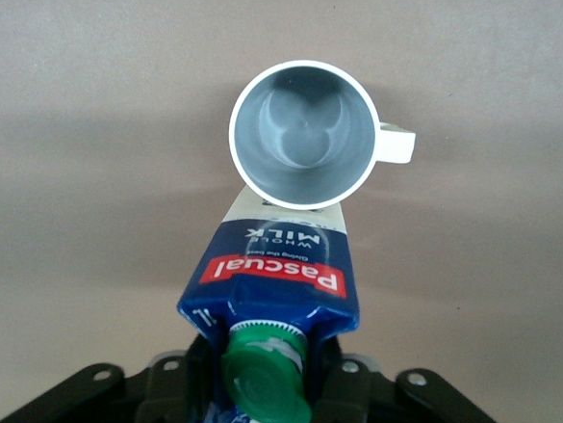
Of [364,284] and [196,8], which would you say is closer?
[196,8]

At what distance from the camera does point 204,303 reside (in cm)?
13.4

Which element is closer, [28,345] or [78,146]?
[78,146]

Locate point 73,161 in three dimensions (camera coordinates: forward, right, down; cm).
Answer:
(31.6, -17.4, -4.2)

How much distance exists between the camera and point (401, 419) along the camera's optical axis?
0.10 meters

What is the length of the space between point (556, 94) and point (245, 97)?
0.24 meters

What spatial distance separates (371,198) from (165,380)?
23.2 cm

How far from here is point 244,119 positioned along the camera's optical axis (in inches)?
8.77

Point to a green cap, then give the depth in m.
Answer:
(268,388), 0.125 m

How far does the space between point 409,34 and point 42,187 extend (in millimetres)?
323

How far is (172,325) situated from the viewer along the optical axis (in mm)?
359

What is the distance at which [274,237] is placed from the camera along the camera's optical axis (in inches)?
6.79

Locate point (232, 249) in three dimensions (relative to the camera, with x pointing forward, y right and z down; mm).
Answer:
(164, -21, 16)

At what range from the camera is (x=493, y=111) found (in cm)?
27.8

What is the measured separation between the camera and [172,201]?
1.052 feet

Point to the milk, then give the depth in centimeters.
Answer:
(277, 272), 14.7 centimeters

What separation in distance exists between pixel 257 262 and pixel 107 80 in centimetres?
22.6

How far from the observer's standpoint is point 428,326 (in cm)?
34.0
